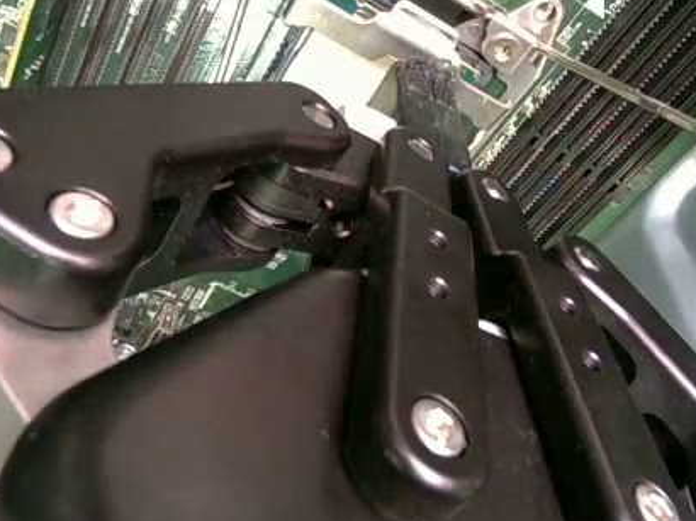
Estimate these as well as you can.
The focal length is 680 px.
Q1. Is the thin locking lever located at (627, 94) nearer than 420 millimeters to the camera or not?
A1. Yes.

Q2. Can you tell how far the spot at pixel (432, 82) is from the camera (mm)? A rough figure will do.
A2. ~157 millimeters.

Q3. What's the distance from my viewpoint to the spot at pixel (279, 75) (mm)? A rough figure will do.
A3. ~177 millimeters.

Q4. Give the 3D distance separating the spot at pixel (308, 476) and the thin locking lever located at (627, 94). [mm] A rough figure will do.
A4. ~150 millimeters.

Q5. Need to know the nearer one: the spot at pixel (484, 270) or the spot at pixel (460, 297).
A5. The spot at pixel (460, 297).

